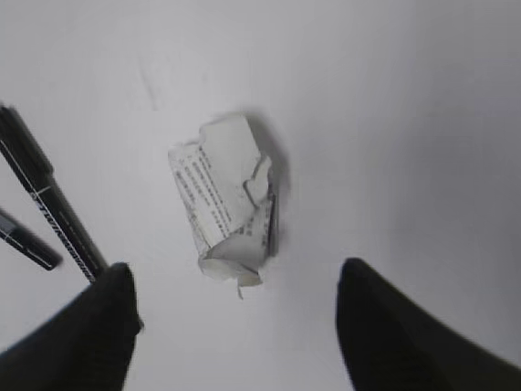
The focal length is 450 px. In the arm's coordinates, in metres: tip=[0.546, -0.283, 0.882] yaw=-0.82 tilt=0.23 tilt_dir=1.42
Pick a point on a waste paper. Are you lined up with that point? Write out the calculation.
Waste paper: at (228, 202)
Spot straight below the gripper: (264, 204)
Gap right in the image ≈ -0.018 m
Gap up in the image ≈ 0.002 m
Image right, in the arm's axes = (cos(yaw), sin(yaw)) = (cos(-0.82), sin(-0.82)) = (0.682, -0.731)
Image up, in the arm's axes = (-sin(yaw), cos(yaw)) = (0.731, 0.682)
Move = gap right * image right + gap up * image up = -0.018 * (0.682, -0.731) + 0.002 * (0.731, 0.682) = (-0.011, 0.015) m
Target = tip + move = (0.546, -0.283) + (-0.011, 0.015) = (0.535, -0.268) m
Length of the move = sqrt((-0.011)^2 + 0.015^2) = 0.019 m
Lined up (within 0.02 m)? 0.019 < 0.02, so yes
